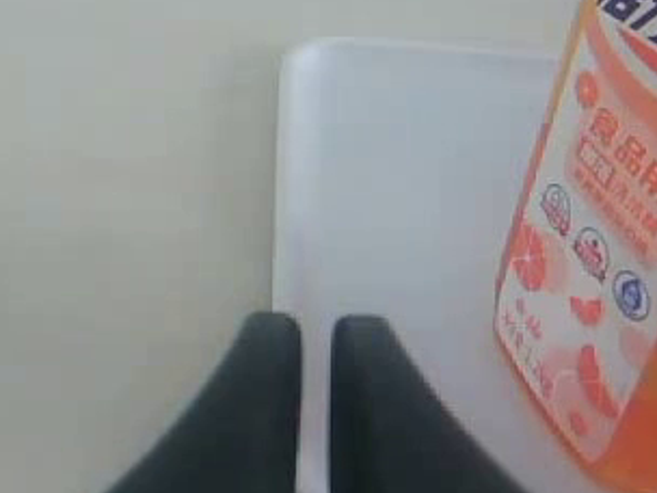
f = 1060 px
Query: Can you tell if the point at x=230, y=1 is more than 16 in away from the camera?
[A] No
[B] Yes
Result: B
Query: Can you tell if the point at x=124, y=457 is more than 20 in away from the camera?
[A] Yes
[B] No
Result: B
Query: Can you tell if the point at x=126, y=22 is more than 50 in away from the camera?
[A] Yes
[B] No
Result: B
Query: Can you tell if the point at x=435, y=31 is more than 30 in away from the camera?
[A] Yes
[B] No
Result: B
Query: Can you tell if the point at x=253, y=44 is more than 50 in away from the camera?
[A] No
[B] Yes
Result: A
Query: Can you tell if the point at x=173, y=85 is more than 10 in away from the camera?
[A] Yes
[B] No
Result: A
